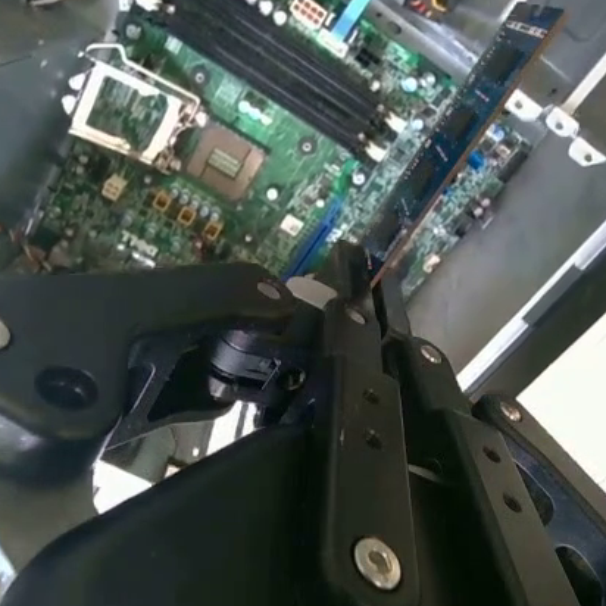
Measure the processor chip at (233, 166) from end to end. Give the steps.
True span ≈ 4.0 cm
Edge pixels: (198, 145), (253, 178)
Apparent span = √((253 − 198)² + (178 − 145)²) = 64 px
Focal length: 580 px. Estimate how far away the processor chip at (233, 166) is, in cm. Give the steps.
Depth = focal length × true span / apparent span = 580 × 4.0 / 64 = 36.2 cm
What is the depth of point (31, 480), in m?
0.067
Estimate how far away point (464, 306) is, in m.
0.350
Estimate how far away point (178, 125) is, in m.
0.352
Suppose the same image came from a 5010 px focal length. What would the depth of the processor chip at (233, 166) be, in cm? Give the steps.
Depth = focal length × true span / apparent span = 5010 × 4.0 / 64 = 313.1 cm
